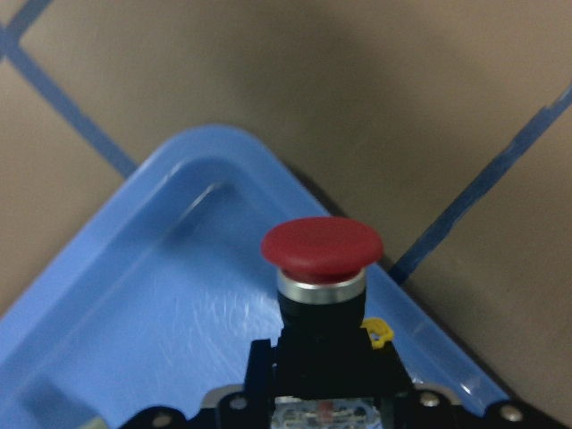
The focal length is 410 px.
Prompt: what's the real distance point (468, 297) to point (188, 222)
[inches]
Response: Roughly 6.3 in.

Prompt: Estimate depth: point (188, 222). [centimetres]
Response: Its depth is about 22.5 cm.

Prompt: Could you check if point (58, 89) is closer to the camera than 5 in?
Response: No

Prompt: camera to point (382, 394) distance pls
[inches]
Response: Roughly 4.9 in from the viewpoint.

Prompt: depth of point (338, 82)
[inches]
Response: Depth: 8.8 in.

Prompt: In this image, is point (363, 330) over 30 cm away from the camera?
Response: No

